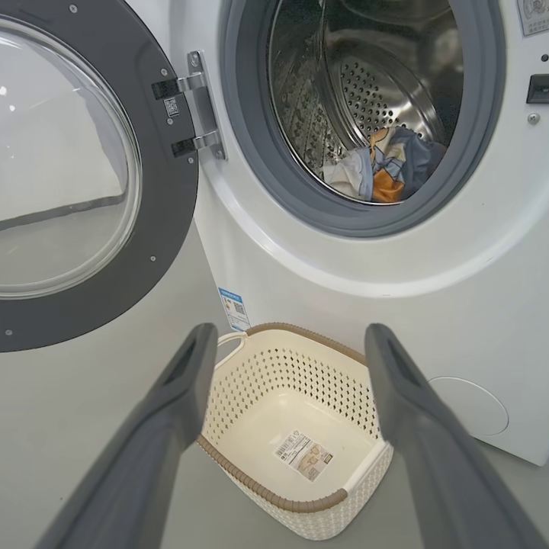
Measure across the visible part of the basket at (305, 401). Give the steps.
Physical size: about 22.4 cm
Opposite edges: (244, 491), (344, 346)
Size in pixels = sqrt((344 - 244)^2 + (491 - 346)^2) = 176 px
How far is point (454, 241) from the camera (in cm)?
38.0
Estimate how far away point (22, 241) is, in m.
0.395
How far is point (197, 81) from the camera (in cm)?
46.6
